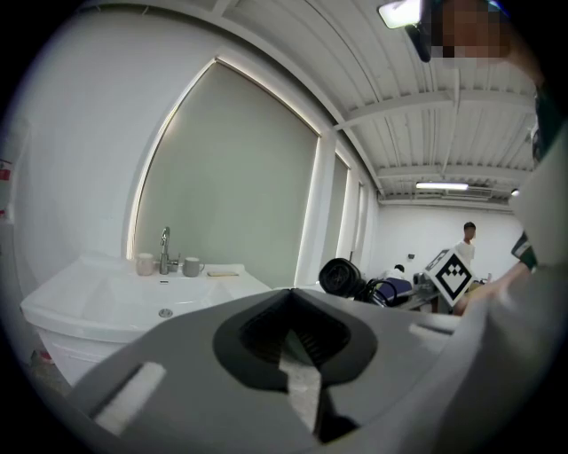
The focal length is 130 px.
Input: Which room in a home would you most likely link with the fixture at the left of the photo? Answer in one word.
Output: Bathroom
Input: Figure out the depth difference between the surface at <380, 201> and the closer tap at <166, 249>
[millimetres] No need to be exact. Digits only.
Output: 2960
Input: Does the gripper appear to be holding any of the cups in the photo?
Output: No, the cups are standing away from the gripper.
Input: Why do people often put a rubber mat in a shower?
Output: It helps stop them from slipping on the wet floor.
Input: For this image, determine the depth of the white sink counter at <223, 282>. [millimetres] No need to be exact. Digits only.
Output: 676
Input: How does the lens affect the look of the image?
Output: Fisheye distortion with dark corners
